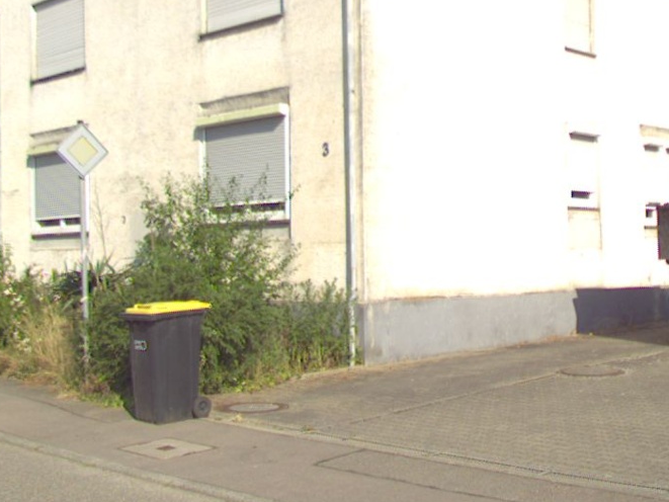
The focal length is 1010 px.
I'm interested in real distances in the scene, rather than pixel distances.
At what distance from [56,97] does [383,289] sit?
839 centimetres

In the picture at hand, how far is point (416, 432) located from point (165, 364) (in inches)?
93.4

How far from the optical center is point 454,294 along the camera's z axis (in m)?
13.9

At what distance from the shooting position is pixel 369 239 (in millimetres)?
12840

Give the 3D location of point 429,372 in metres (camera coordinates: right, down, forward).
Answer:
(1.22, 1.50, 12.66)

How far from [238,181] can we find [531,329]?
16.0 feet

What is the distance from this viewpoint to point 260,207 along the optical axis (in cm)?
1422

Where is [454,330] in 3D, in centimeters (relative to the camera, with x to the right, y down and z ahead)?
(168, 107, 1385)

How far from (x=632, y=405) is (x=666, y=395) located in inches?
26.8

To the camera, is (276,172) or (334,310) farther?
(276,172)

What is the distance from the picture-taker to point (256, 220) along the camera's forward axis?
39.5 feet

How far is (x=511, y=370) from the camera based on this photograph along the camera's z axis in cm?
1226

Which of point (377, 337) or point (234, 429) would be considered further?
point (377, 337)

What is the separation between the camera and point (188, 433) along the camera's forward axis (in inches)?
364

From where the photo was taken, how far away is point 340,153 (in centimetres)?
1304

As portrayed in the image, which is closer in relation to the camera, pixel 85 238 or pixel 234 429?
pixel 234 429

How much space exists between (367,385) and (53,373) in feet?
12.2

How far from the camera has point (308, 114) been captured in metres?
13.5

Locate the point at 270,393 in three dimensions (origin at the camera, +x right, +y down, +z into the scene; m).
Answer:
(-0.70, 1.56, 11.39)

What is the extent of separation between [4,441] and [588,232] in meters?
10.1

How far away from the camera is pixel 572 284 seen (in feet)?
52.3

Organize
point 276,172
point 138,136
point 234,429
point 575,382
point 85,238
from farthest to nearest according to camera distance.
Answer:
point 85,238
point 138,136
point 276,172
point 575,382
point 234,429

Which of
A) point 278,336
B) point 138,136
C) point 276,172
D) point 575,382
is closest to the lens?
point 575,382
